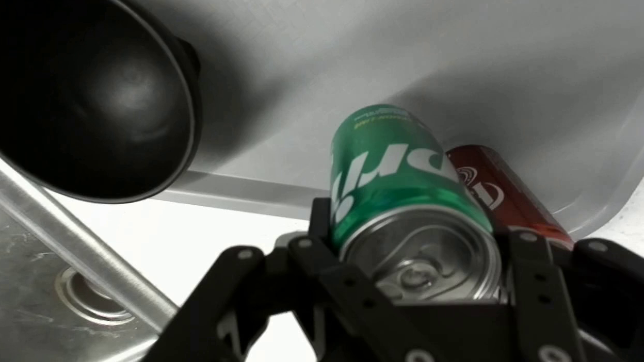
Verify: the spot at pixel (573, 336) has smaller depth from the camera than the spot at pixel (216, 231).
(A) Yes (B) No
(A) Yes
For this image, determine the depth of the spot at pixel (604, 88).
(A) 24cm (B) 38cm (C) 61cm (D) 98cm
(A) 24cm
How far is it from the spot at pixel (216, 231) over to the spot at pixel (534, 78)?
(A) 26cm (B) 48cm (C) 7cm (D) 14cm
(A) 26cm
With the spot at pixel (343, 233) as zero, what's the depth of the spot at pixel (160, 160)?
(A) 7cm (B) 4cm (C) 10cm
(C) 10cm
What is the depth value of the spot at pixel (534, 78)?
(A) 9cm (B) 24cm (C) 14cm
(B) 24cm
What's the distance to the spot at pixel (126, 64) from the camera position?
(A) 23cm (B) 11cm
(A) 23cm
